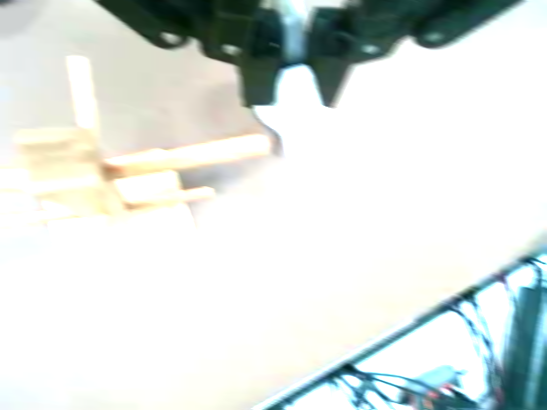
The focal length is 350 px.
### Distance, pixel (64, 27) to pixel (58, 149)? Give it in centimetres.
42.1

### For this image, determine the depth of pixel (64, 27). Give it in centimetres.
44.4

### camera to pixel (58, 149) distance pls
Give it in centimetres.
13.4

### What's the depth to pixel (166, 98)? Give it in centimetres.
48.0

